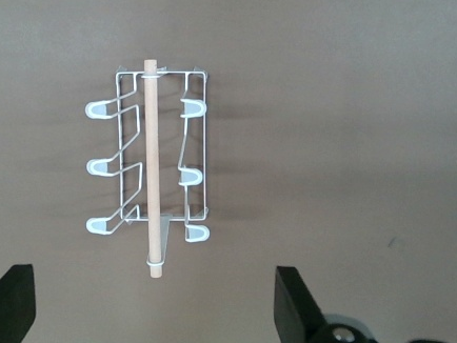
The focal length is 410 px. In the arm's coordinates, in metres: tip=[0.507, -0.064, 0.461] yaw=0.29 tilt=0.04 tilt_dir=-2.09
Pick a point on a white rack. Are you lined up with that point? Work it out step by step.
White rack: pixel (194, 105)
Going straight down, the gripper lands at: (183, 141)
Offset right in the picture ≈ 0.017 m
Offset up in the picture ≈ 0.061 m
Picture right, in the arm's axes = (cos(yaw), sin(yaw)) = (cos(0.29), sin(0.29)) = (0.958, 0.286)
Picture up, in the arm's axes = (-sin(yaw), cos(yaw)) = (-0.286, 0.958)
Move = offset right · picture right + offset up · picture up = 0.017 · (0.958, 0.286) + 0.061 · (-0.286, 0.958) = (-0.001, 0.063) m
New position = tip + move = (0.507, -0.064) + (-0.001, 0.063) = (0.506, -0.001) m
Length of the move = √((-0.001)² + 0.063²) = 0.063 m
Lined up (within 0.02 m)? 0.063 ≥ 0.02, so no
